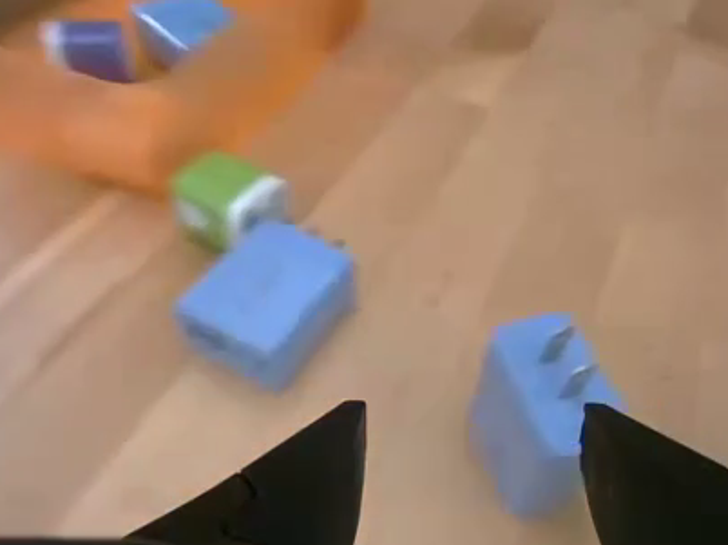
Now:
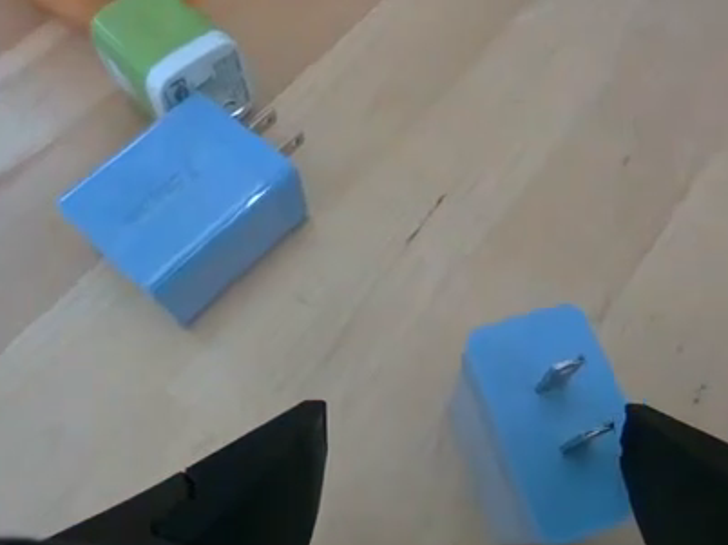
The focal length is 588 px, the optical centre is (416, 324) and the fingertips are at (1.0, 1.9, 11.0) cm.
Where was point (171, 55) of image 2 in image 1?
[240, 195]
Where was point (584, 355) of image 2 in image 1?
[572, 329]
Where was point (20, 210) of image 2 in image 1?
[117, 332]
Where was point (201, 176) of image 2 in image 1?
[287, 272]
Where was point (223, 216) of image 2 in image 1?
[312, 295]
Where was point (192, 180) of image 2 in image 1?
[281, 276]
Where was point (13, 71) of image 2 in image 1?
[77, 237]
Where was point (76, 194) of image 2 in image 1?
[194, 297]
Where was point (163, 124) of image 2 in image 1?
[248, 242]
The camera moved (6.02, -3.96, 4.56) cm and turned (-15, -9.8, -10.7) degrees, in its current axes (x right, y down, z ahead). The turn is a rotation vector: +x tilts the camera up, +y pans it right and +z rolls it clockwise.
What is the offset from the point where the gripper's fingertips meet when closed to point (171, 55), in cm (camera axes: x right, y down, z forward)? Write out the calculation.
Match in image 1: (240, 195)
Lens distortion: small
Without the rotation = (240, 195) rotated by (15, 9.8, 10.7) degrees = (376, 3)
Parallax in x = 376 - 171 = 205 px
Pixels from centre = 376 - 416 = -40 px
Depth = (focal length × move right - pixels from centre × move ahead) / parallax = (588 × 6.02 - (-40) × 4.56) / 205 = (3539.76 - (-182.4)) / 205 = 3722.16 / 205 = 18.2 cm
Right of the camera = (x - centre x) × depth / focal length = (171 - 416) × 18.2 / 588 = -7.6 cm
Down from the camera = (y - centre y) × depth / focal length = (55 - 324) × 18.2 / 588 = -8.3 cm
From the fingertips = (right, down, depth) - fingertips = (-7.6, -8.3, 18.2) - (1.0, 1.9, 11.0) = (-8.6, -10.2, 7.2) cm
If I closed now, would that point be between the fingertips? no
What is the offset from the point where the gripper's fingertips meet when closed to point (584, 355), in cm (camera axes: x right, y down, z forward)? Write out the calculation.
Match in image 1: (572, 329)
Lens distortion: small
Without the rotation = (572, 329) rotated by (15, 9.8, 10.7) degrees = (703, 210)
Parallax in y = 210 - 355 = -145 px
Pixels from centre = 210 - 324 = -114 px
Depth = (focal length × move down - pixels from centre × move ahead) / parallax = (588 × (-3.96) - (-114) × 4.56) / (-145) = (-2328.48 - (-519.84)) / (-145) = -1808.64 / (-145) = 12.5 cm
Right of the camera = (x - centre x) × depth / focal length = (584 - 416) × 12.5 / 588 = 3.6 cm
Down from the camera = (y - centre y) × depth / focal length = (355 - 324) × 12.5 / 588 = 0.7 cm
From the fingertips = (right, down, depth) - fingertips = (3.6, 0.7, 12.5) - (1.0, 1.9, 11.0) = (2.6, -1.2, 1.5) cm
If I closed now, would that point be between the fingertips? no
